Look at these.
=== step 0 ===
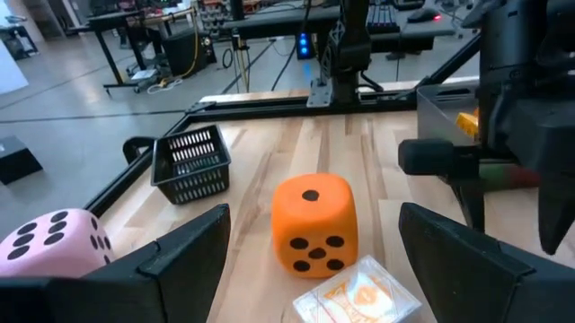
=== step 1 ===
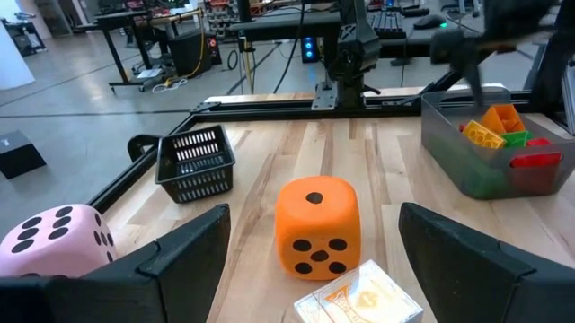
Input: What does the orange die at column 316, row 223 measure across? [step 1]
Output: Approximately 7.9 cm.
